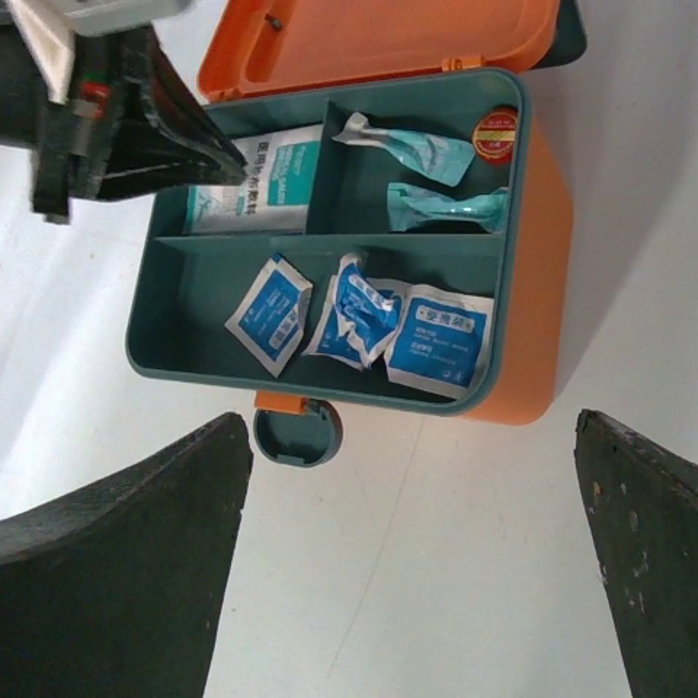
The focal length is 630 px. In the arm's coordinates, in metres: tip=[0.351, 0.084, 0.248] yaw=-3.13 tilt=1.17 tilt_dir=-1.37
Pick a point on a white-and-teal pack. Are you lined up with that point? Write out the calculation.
White-and-teal pack: at (265, 204)
Spot straight below the gripper: (582, 473)
Gap right in the image ≈ -0.139 m
Gap up in the image ≈ 0.141 m
Image right, in the arm's axes = (cos(yaw), sin(yaw)) = (cos(-3.13), sin(-3.13)) = (-1.000, -0.012)
Image up, in the arm's axes = (-sin(yaw), cos(yaw)) = (0.012, -1.000)
Move = gap right × image right + gap up × image up = -0.139 × (-1.000, -0.012) + 0.141 × (0.012, -1.000) = (0.141, -0.139) m
New position = tip + move = (0.351, 0.084) + (0.141, -0.139) = (0.492, -0.055) m
Distance to move = √(0.141² + (-0.139)²) = 0.198 m
Lined up (within 0.02 m)? 0.198 ≥ 0.02, so no
